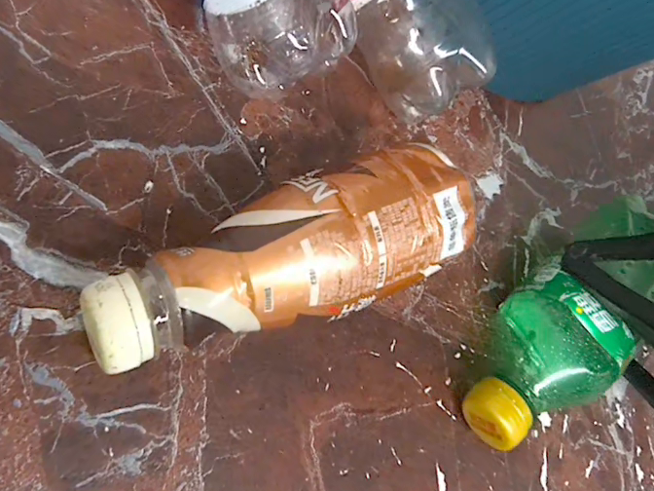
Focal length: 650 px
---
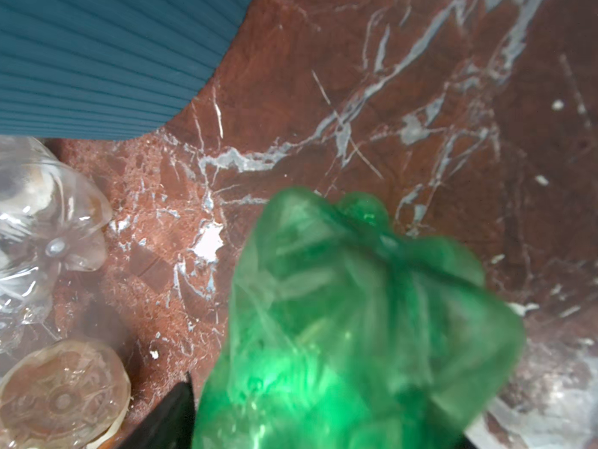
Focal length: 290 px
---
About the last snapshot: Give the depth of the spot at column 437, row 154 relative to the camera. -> Around 9.3 centimeters.
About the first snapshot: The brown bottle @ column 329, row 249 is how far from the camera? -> Around 25.3 centimeters.
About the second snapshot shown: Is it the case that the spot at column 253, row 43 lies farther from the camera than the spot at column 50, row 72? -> Yes.
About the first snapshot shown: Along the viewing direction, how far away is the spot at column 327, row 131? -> Around 33.4 centimeters.
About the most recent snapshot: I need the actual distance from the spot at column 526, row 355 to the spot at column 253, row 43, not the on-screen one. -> Around 13.8 centimeters.
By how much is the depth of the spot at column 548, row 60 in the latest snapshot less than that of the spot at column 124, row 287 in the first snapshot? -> 15.0 centimeters.
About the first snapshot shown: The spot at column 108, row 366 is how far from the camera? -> Around 22.8 centimeters.
